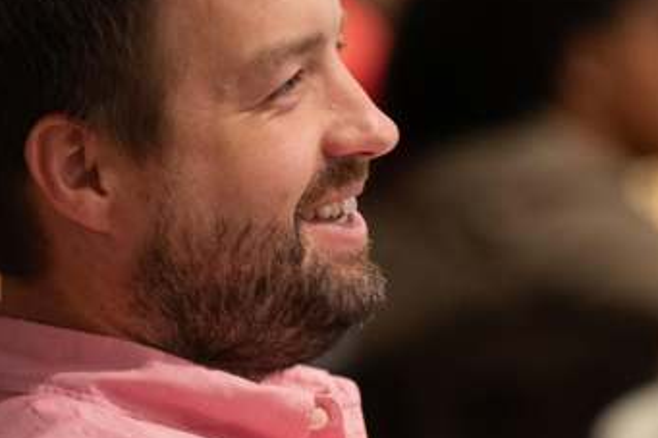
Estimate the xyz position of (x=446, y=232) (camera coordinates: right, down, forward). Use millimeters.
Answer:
(194, 22, 6961)

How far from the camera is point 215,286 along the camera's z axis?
2552mm

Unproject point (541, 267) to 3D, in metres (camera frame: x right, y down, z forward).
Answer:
(0.34, 0.08, 6.81)

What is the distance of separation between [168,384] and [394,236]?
4.59 meters

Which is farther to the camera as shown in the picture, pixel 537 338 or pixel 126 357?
pixel 537 338

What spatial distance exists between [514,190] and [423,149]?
16.1 inches

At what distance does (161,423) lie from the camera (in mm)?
2495

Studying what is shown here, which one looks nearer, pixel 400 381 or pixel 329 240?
pixel 329 240

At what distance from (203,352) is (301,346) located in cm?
6

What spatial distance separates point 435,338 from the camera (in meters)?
6.54

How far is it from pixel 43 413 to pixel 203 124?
0.21 meters

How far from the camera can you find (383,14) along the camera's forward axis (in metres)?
13.5

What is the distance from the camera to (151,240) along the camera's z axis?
2.56m

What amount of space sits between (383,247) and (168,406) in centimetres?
449

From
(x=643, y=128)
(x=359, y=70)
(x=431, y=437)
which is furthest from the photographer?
(x=359, y=70)

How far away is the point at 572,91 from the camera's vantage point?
7878mm

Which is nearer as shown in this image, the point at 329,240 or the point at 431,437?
the point at 329,240

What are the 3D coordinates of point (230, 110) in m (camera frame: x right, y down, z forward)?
(-0.06, -0.06, 2.54)

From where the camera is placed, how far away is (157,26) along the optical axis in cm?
251

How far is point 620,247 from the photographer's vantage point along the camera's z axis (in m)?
7.00

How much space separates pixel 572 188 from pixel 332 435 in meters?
4.61

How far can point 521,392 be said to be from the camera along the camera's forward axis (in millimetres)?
6483

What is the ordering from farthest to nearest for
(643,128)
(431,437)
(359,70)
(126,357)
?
(359,70), (643,128), (431,437), (126,357)
